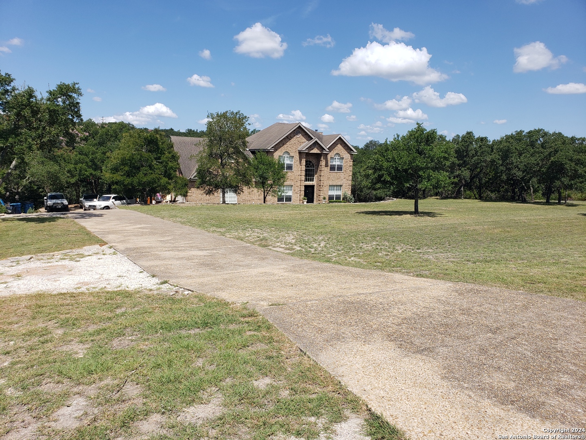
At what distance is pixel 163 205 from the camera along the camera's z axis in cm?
3712

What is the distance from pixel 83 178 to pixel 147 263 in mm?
42946

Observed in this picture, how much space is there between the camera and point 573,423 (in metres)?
3.46

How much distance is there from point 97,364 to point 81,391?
51 cm

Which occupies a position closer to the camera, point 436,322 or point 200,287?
point 436,322

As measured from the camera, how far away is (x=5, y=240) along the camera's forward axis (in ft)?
51.0

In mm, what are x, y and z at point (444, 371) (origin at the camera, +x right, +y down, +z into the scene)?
(1732, 1737, 4355)

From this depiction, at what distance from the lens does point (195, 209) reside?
3247 cm

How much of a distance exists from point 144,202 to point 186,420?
42.1 m

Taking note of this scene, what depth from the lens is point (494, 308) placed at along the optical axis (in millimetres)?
6492

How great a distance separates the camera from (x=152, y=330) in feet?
18.2

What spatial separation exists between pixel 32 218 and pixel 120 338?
77.5ft

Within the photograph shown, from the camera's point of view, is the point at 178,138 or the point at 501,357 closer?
the point at 501,357

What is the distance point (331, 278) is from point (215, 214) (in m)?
19.4

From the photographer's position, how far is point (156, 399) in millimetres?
3820

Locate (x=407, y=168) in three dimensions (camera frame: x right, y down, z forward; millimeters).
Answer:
(7994, -3605, 26625)

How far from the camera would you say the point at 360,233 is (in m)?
18.4

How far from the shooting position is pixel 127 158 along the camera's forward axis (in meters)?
37.0

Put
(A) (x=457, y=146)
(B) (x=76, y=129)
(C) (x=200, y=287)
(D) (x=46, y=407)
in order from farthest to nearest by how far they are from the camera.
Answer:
(A) (x=457, y=146) > (B) (x=76, y=129) > (C) (x=200, y=287) > (D) (x=46, y=407)

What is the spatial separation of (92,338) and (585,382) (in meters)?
6.04

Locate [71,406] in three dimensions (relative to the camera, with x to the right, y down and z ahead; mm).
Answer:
(-2169, 1822, 3721)

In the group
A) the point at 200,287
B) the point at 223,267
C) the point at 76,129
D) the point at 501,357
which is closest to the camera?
the point at 501,357

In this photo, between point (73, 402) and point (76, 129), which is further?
point (76, 129)
